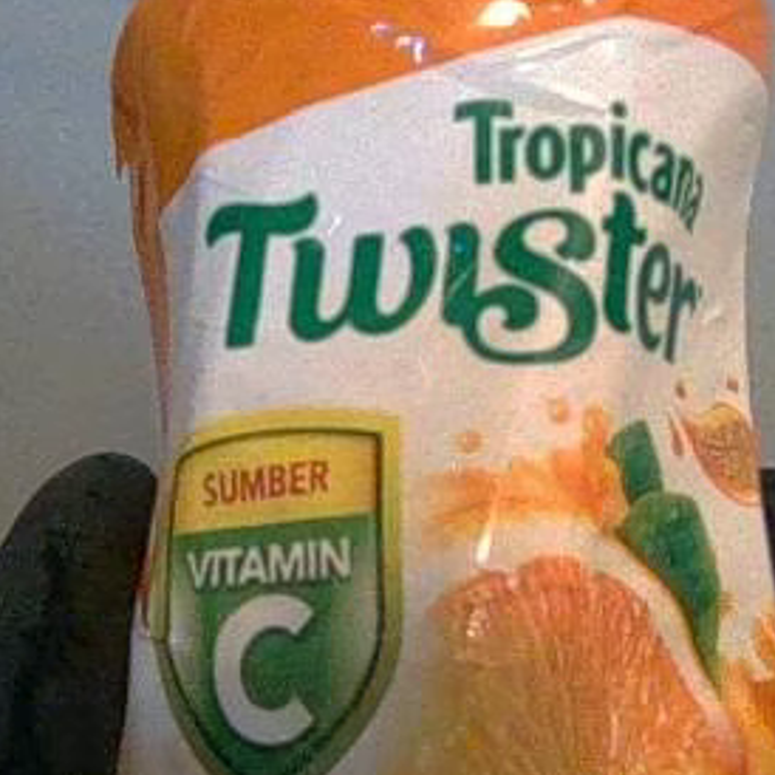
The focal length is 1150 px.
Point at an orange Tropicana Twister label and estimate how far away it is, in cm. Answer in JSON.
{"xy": [462, 606], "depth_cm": 6.6}
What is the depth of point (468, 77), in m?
0.073
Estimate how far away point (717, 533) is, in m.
0.073
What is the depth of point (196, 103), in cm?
7.7
